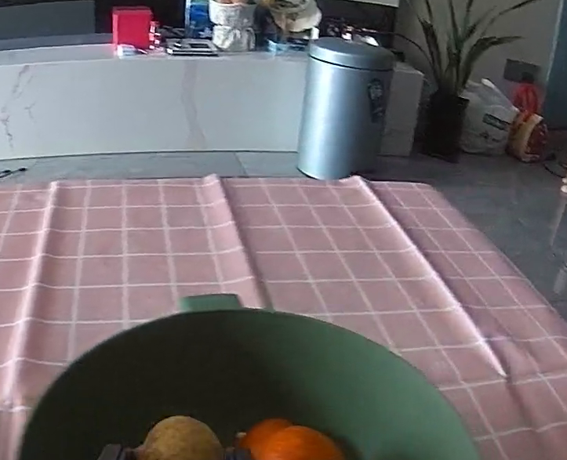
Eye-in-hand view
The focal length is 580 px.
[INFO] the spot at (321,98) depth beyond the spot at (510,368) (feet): 4
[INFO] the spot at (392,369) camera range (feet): 1
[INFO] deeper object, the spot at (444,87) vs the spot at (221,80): spot at (444,87)
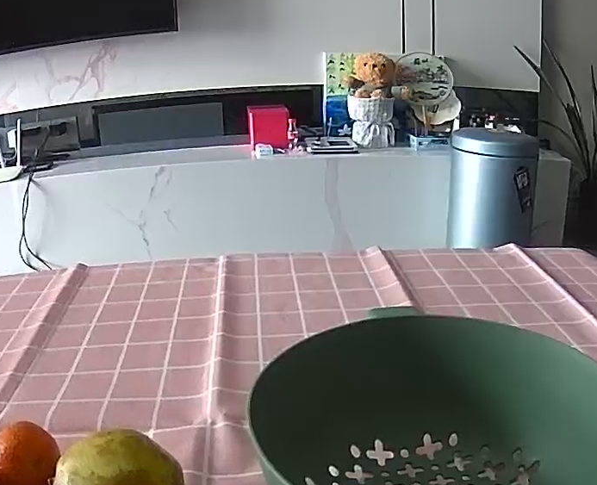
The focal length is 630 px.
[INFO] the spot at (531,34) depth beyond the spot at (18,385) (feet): 5
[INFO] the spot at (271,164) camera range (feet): 6
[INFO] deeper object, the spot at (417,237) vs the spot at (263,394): spot at (417,237)
